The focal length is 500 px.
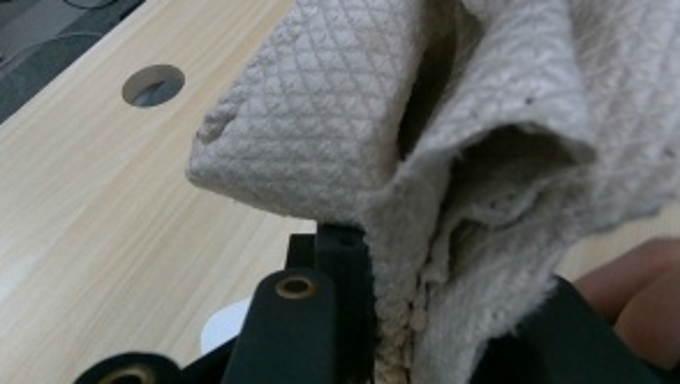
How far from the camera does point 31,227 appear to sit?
321mm

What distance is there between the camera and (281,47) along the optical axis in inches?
3.29

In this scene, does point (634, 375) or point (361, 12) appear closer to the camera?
point (634, 375)

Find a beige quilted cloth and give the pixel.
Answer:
[456, 77]

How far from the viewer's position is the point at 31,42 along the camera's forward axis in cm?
152.6

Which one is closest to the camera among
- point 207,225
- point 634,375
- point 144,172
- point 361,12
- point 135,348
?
point 634,375

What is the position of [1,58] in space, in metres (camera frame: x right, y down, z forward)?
(-1.018, -0.400, 1.492)

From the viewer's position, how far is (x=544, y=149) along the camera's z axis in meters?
0.060

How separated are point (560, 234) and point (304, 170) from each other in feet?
0.135

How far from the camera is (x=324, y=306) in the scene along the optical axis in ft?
0.230

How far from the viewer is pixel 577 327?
2.55 inches

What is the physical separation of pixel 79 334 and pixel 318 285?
25.2 centimetres

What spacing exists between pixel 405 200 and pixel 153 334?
242 millimetres

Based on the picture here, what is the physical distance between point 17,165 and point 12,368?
15.1 cm

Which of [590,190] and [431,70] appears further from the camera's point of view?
[431,70]

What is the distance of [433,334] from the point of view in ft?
0.252

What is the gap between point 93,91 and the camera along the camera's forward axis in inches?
15.57

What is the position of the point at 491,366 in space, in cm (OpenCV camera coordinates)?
(2.2, 2.5, 7.4)
